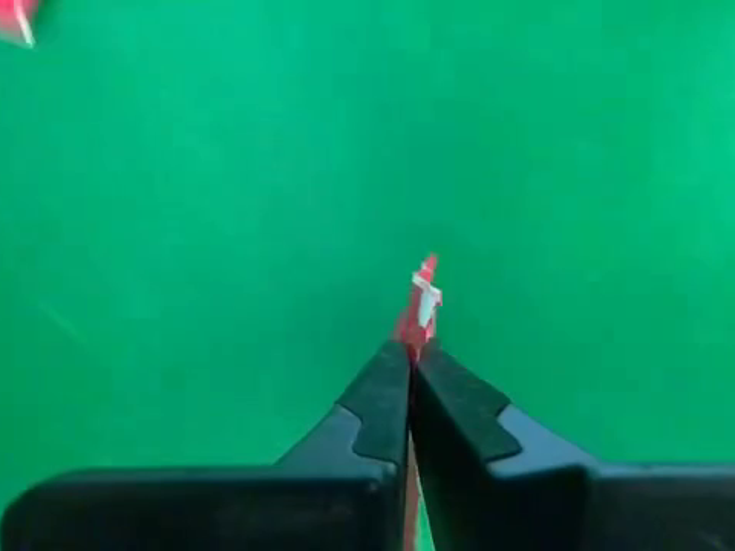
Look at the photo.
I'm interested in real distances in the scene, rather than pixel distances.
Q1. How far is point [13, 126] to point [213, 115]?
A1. Best guess: 8.6 centimetres.

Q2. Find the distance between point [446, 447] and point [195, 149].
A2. roughly 16.7 centimetres

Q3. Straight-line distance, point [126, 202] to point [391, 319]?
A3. Just about 11.6 centimetres.

